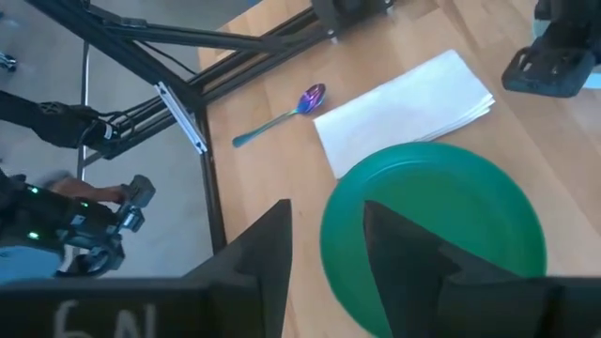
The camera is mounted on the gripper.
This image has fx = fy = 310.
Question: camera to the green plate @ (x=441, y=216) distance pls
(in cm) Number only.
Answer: 39.2

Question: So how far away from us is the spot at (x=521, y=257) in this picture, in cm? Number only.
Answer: 33.3

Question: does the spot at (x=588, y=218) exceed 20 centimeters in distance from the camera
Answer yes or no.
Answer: yes

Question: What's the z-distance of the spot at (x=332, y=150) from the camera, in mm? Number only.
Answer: 493

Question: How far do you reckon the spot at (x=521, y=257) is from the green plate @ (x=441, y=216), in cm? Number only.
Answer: 9.3

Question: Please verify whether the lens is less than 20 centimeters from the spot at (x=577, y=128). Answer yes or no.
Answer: no

